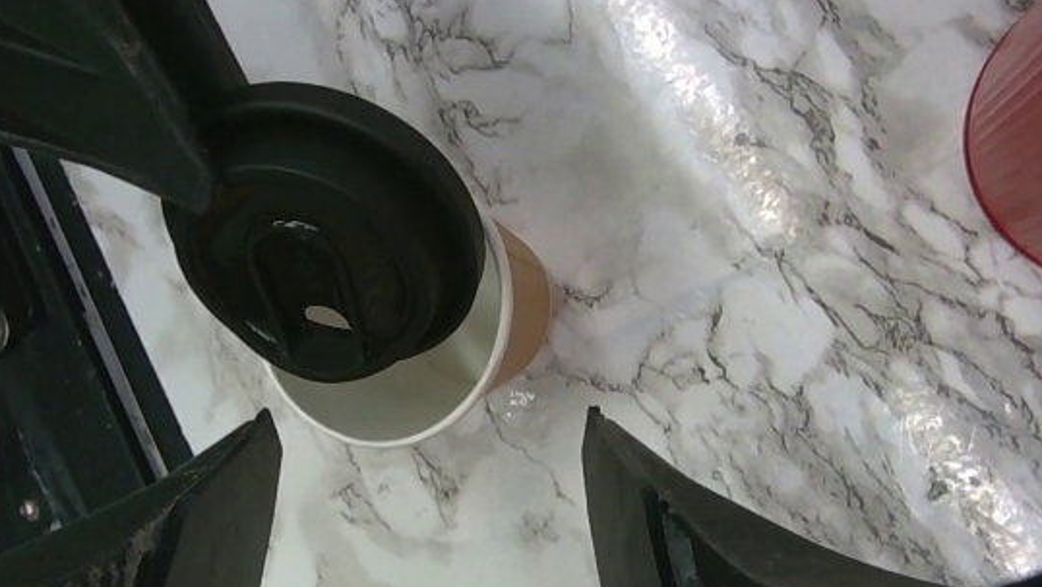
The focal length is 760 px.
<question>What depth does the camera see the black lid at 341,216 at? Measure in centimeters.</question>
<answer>17.6 centimeters or so.</answer>
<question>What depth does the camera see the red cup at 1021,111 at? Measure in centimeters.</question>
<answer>19.9 centimeters or so.</answer>
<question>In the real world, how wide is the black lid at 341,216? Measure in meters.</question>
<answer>I'd put it at 0.078 meters.</answer>
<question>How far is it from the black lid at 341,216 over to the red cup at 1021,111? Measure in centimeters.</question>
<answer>Roughly 18.0 centimeters in a straight line.</answer>
